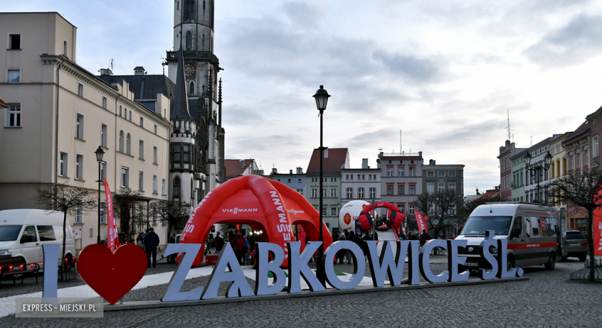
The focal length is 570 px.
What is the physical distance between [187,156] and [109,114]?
59.7ft

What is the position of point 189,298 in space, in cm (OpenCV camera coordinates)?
(-236, 284, 1195)

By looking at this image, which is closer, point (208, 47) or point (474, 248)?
point (474, 248)

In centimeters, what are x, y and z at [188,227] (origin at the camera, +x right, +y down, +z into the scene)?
(-433, 244, 2180)

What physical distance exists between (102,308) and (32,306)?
57.9 inches

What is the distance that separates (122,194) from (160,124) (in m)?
13.9

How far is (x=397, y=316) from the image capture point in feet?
34.7

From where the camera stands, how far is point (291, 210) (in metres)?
23.4

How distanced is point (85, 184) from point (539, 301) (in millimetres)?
29612

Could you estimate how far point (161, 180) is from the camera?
172ft

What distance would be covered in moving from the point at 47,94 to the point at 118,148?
34.9 feet

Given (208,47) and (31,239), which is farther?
(208,47)

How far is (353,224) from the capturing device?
46.3 metres

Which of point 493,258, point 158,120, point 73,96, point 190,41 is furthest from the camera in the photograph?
point 190,41

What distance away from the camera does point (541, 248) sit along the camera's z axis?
66.4 feet

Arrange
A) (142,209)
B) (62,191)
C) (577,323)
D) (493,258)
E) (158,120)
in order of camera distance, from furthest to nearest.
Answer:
(158,120) → (142,209) → (62,191) → (493,258) → (577,323)

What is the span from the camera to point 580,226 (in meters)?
47.6

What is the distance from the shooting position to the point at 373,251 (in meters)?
14.2

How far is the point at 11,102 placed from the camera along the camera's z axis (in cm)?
3139

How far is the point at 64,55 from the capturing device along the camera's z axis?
1265 inches

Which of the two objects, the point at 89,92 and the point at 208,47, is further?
the point at 208,47

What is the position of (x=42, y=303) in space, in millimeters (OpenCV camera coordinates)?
(-4948, 2678, 10836)

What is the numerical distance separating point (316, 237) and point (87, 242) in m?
17.0
